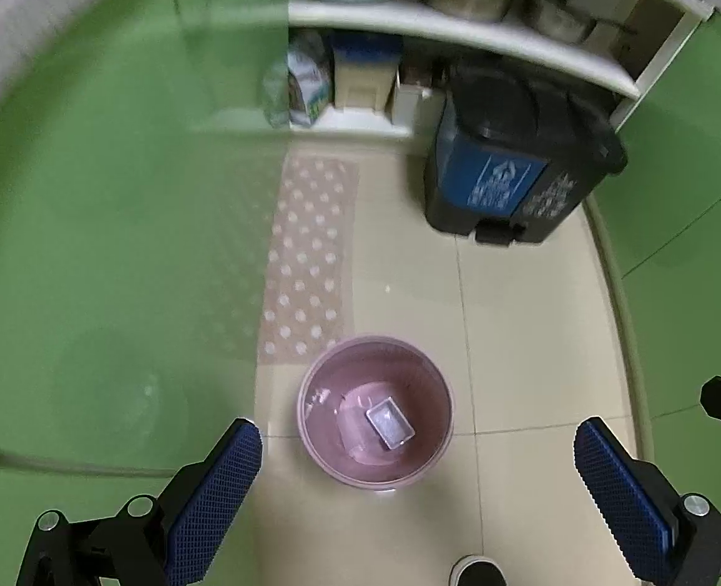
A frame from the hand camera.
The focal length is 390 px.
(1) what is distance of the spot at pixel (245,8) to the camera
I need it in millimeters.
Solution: about 377 mm
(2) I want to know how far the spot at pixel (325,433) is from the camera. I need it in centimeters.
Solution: about 57.8 cm
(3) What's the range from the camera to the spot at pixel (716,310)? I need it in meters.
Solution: about 0.535 m
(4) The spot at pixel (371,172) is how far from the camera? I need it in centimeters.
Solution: about 103.8 cm
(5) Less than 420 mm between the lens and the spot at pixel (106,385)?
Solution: yep
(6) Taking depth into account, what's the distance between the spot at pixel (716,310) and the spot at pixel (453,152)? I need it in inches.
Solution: about 25.7 in
